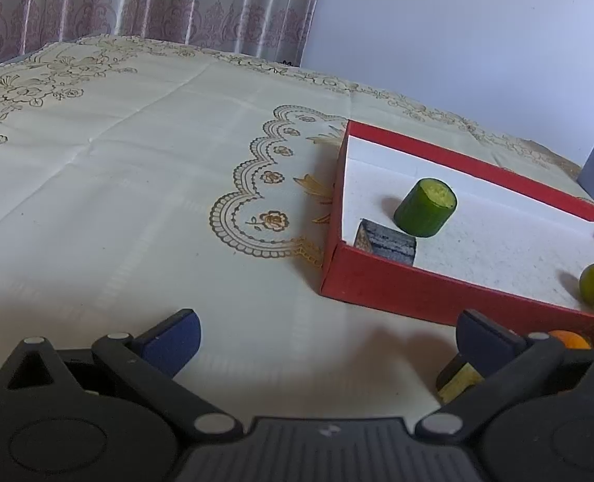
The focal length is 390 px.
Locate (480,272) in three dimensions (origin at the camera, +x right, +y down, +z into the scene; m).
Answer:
(0.123, 0.022, 0.241)

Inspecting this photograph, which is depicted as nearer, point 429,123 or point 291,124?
point 291,124

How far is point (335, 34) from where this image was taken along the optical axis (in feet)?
3.824

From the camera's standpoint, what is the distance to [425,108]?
0.598 meters

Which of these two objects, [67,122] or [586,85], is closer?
[67,122]

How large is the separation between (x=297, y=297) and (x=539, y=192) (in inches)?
11.25

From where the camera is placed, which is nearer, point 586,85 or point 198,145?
point 198,145

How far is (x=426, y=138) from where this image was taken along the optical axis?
463 mm

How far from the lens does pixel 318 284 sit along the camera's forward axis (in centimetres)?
20.3

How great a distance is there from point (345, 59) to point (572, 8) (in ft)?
2.507

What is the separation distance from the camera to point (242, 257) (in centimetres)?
20.7

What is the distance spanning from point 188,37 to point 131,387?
0.964m

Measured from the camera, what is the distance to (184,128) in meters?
0.319

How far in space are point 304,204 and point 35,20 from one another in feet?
2.200

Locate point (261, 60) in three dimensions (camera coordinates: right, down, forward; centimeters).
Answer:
(-6.4, -29.7, 59.2)

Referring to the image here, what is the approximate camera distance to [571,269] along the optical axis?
0.278 metres

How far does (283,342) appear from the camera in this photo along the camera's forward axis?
0.166 metres
